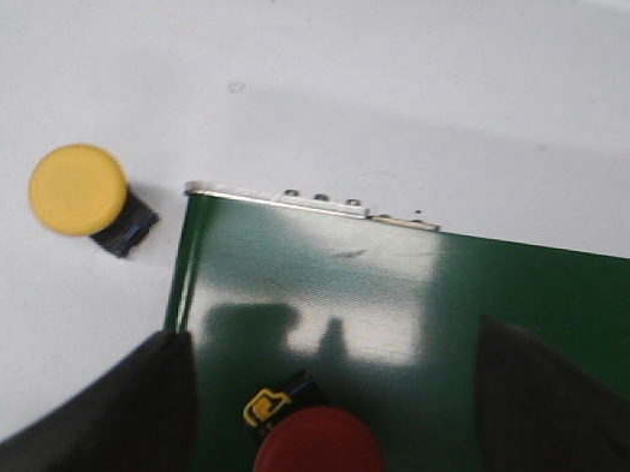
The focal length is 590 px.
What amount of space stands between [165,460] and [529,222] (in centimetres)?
27.6

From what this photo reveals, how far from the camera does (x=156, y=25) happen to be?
330 mm

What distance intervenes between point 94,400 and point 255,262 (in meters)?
0.162

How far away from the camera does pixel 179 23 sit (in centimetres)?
33.1

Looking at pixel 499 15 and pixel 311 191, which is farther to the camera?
pixel 499 15

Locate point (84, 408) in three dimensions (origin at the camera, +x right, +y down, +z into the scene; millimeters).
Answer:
(-32, 24, 85)

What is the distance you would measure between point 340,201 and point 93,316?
0.467ft

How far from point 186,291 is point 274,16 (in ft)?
0.576

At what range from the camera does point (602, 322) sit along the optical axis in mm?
257

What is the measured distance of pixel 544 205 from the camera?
332mm

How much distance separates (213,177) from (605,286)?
7.91 inches

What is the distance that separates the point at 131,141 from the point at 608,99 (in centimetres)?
27.5

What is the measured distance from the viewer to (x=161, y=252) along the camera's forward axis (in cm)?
31.4

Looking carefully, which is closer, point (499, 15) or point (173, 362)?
point (173, 362)

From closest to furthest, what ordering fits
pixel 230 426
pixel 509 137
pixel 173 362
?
pixel 173 362 → pixel 230 426 → pixel 509 137

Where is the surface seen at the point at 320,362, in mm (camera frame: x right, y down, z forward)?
(2, 53, 247)

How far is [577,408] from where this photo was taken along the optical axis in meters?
0.084

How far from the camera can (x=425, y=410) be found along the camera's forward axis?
24.8 cm

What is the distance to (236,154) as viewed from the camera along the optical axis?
323 mm

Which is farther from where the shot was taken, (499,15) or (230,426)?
(499,15)

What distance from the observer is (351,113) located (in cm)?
33.2

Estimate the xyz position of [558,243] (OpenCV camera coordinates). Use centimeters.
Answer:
(13.7, 0.4, 32.9)

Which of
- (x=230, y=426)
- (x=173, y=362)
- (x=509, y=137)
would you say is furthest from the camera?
(x=509, y=137)
